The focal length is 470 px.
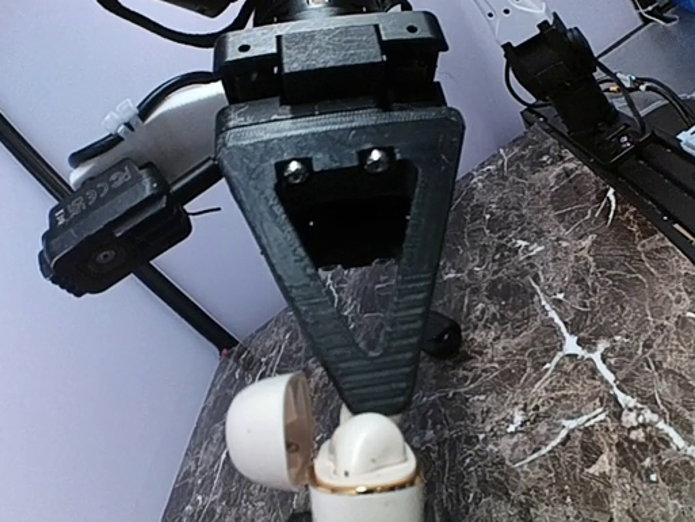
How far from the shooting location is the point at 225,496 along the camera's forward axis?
494 millimetres

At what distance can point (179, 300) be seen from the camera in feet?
2.957

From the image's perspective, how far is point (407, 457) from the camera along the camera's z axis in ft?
0.264

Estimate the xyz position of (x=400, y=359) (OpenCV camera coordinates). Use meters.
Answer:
(0.013, 0.024, 0.110)

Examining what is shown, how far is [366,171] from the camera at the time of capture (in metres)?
0.121

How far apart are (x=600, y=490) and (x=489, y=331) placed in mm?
191

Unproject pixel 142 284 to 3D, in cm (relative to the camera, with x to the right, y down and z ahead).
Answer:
(-41.3, 4.3, 87.7)

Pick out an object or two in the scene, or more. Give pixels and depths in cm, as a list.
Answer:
- white dome [366,452]: 7.8 cm
- lid [270,431]: 7.6 cm

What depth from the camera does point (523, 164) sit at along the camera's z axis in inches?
22.30

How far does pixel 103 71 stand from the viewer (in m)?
0.700

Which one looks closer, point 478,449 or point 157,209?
point 157,209

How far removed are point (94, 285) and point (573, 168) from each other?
48.7 cm

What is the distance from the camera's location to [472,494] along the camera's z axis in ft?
0.916

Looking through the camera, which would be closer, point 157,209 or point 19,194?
point 157,209

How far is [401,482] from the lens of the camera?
0.243ft

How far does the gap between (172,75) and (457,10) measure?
1.537ft

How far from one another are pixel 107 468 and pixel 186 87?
64.7cm

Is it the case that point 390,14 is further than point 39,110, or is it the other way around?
point 39,110
